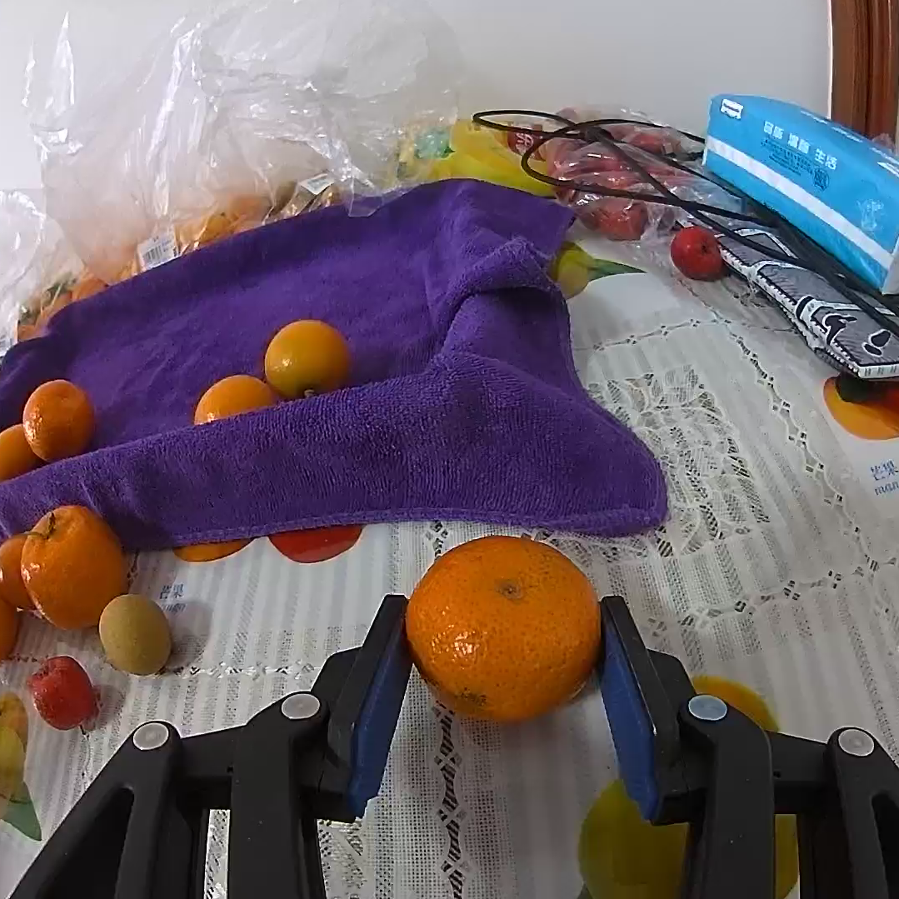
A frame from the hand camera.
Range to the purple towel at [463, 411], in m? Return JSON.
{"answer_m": 0.134}
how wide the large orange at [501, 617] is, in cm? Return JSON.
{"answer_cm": 4.0}
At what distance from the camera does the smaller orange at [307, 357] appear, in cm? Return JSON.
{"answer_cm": 17.0}
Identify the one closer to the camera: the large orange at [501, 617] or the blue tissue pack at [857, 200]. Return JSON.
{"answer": "large orange"}
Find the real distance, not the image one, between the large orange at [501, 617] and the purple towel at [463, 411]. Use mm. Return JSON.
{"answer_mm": 58}
